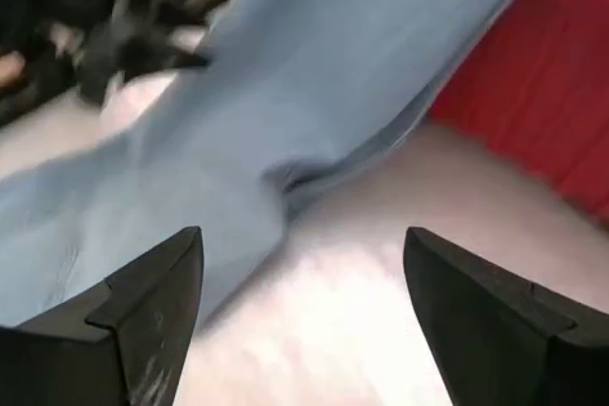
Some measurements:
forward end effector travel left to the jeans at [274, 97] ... 326mm
